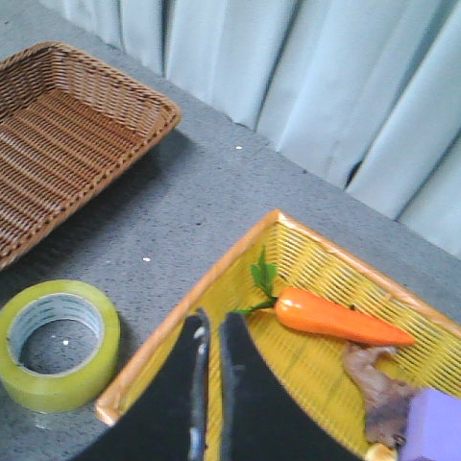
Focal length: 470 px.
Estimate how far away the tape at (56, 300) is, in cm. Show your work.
Actual size ≈ 11.6 cm
Opposite edges: (54, 280), (54, 412)
Size in pixels = 412 - 280 = 132 px
Depth = focal length * actual size / size in pixels = 470 * 11.6 / 132 = 41.3 cm
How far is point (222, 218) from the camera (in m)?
0.593
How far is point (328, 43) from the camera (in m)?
0.524
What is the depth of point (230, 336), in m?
0.097
